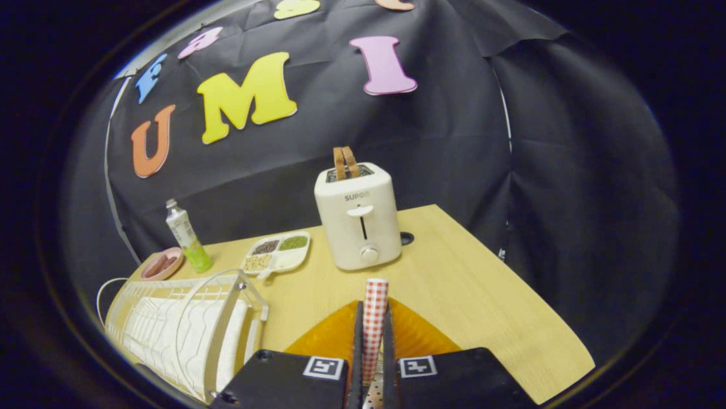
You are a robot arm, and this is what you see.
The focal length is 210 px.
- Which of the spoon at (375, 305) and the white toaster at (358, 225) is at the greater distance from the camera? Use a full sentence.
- Between the white toaster at (358, 225) and the spoon at (375, 305), the one that lies farther from the camera is the white toaster.
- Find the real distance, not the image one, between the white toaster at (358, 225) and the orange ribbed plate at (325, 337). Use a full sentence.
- As the crow flies, the white toaster at (358, 225) to the orange ribbed plate at (325, 337) is 0.235 m.
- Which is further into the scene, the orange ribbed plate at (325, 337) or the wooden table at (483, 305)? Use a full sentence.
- Of the orange ribbed plate at (325, 337) and the wooden table at (483, 305), the more distant from the viewpoint is the wooden table.
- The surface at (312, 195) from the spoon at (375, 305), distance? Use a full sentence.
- In the real scene, the surface at (312, 195) and the spoon at (375, 305) are separated by 0.536 m, point to point.
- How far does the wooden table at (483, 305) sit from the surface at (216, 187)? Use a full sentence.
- The Euclidean distance from the surface at (216, 187) to the wooden table at (483, 305) measures 0.773 m.
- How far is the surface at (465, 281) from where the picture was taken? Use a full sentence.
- Relative to the camera, the surface at (465, 281) sits at a depth of 0.275 m.
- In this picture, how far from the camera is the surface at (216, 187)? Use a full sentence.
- In this image, the depth of the surface at (216, 187) is roughly 0.565 m.
